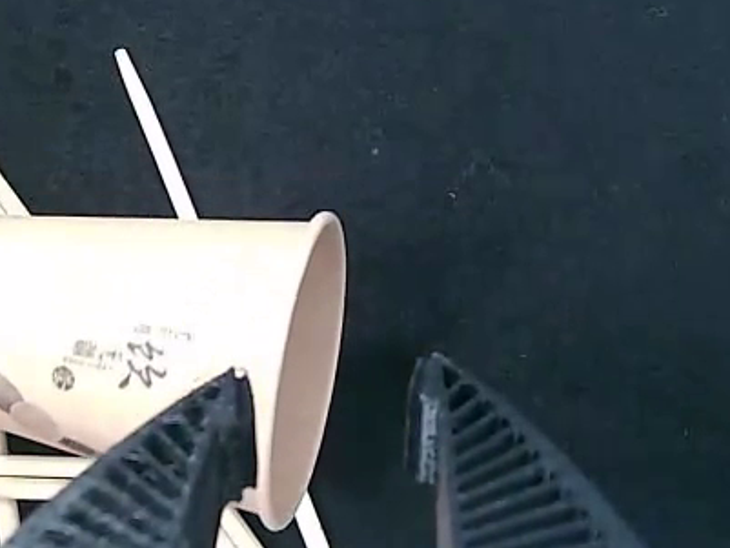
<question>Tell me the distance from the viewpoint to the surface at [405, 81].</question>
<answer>Approx. 10.7 in.</answer>
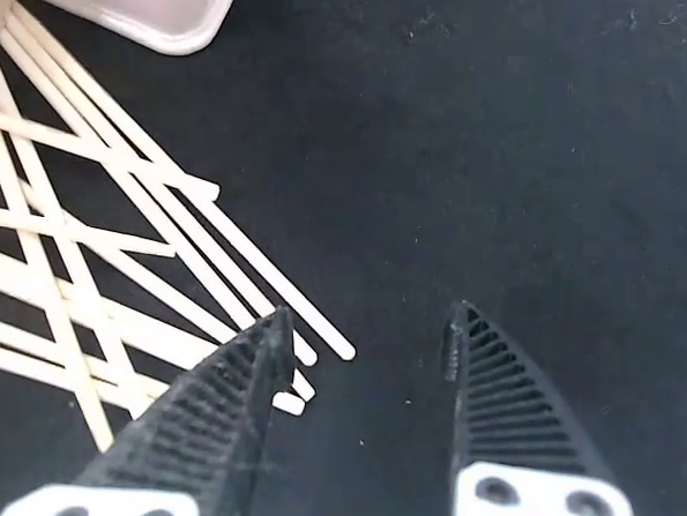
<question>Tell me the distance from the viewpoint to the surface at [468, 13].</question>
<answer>Approx. 9.8 in.</answer>
